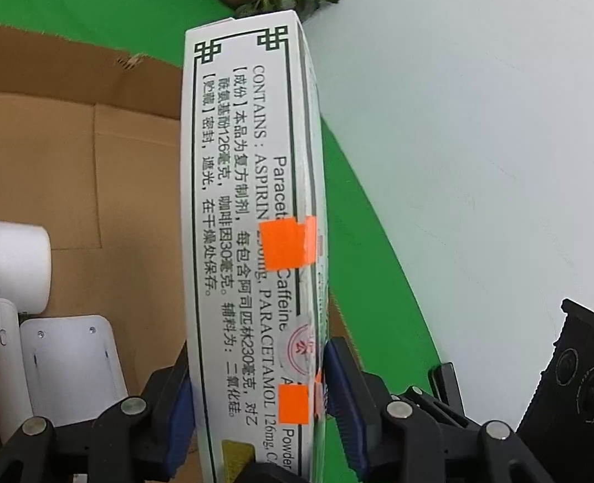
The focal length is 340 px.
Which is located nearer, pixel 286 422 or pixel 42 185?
pixel 286 422

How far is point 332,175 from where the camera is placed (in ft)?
2.287

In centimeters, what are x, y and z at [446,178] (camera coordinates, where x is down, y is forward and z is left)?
(-13.1, 65.6, -31.5)

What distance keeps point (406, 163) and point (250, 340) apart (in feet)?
2.291

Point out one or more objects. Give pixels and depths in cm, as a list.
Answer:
- open cardboard box [31, 157]: 23.5 cm
- white pouch [70, 362]: 17.5 cm
- white hair dryer [9, 268]: 15.1 cm

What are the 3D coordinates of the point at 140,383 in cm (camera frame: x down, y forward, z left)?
(11.1, 22.9, 12.1)

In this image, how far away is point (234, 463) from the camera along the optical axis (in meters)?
0.095

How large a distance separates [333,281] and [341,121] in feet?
1.568

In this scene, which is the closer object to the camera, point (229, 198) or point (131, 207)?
point (229, 198)

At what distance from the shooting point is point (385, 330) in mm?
555

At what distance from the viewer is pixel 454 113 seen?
0.636 metres

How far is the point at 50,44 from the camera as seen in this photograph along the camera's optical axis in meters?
0.219

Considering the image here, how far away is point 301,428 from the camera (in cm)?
9.1

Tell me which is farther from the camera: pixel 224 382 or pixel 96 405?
pixel 96 405

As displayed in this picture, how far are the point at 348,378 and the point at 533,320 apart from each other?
63.3 centimetres

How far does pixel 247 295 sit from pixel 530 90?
0.732 m

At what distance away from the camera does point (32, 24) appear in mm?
289

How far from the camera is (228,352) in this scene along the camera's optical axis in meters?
0.096
